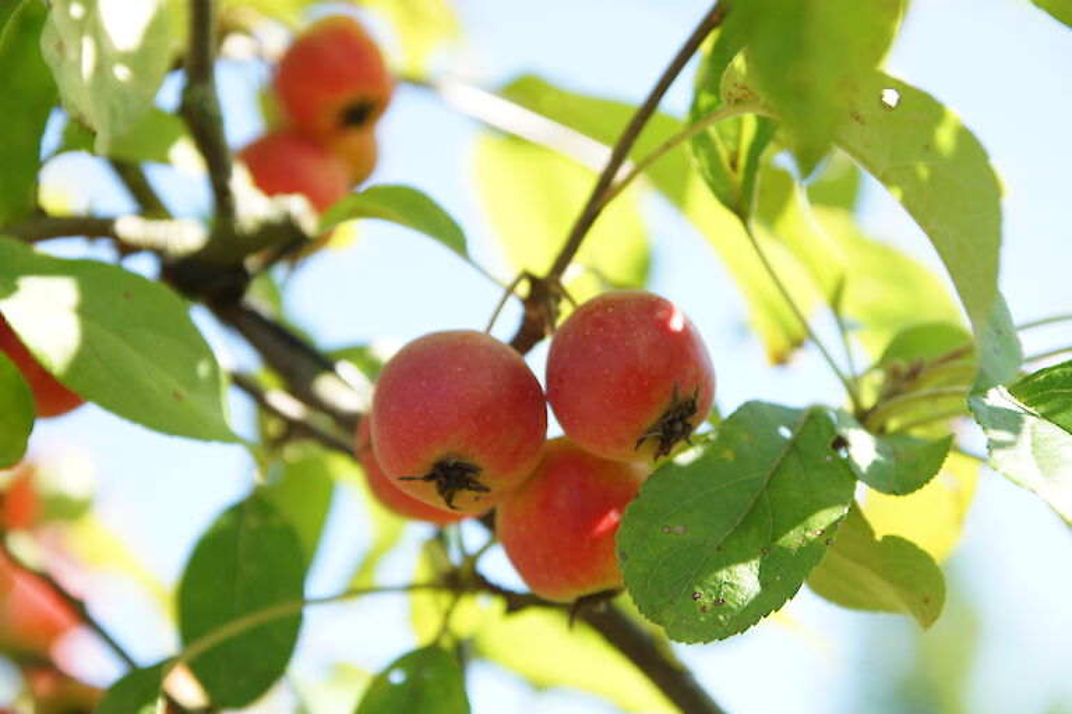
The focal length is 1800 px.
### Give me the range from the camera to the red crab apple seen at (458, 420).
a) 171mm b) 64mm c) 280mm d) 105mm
c

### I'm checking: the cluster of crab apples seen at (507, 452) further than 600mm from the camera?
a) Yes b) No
b

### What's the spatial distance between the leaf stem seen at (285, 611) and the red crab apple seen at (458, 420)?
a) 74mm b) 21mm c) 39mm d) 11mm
a

